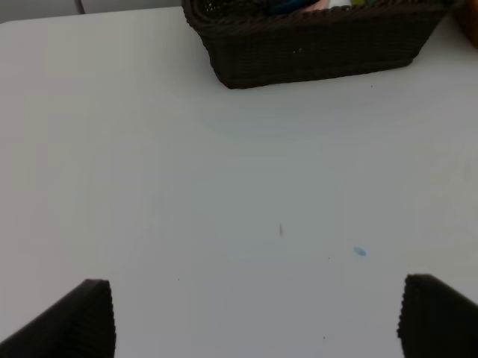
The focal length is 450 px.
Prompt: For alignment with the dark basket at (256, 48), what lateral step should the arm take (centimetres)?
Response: right by 1.3 cm

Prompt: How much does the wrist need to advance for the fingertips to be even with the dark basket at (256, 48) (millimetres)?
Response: 384 mm

